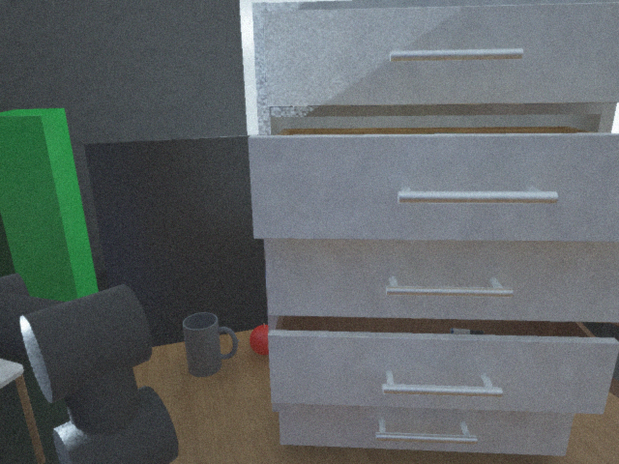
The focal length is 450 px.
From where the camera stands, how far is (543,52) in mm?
495

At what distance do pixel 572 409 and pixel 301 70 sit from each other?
529 millimetres

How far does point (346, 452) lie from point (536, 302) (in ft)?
1.201

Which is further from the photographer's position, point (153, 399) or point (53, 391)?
point (153, 399)

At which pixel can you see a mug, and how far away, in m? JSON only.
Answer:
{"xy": [205, 344], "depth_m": 0.843}

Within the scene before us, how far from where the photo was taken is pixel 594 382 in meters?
0.542

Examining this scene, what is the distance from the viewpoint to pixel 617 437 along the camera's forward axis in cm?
70.5

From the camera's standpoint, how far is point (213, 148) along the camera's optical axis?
1226mm

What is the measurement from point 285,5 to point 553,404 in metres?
0.600

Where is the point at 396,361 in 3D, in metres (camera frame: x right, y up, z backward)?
(0.106, -0.159, -0.551)

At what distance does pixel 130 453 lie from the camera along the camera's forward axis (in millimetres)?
511

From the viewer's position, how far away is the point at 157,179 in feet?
3.957

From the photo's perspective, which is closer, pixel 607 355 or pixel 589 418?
pixel 607 355

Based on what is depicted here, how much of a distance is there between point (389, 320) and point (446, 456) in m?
0.222

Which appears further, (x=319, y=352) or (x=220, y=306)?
(x=220, y=306)

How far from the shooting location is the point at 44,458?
184.7cm

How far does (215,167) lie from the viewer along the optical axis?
124.4 cm

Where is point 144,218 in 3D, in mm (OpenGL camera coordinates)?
(-452, 36, -1228)
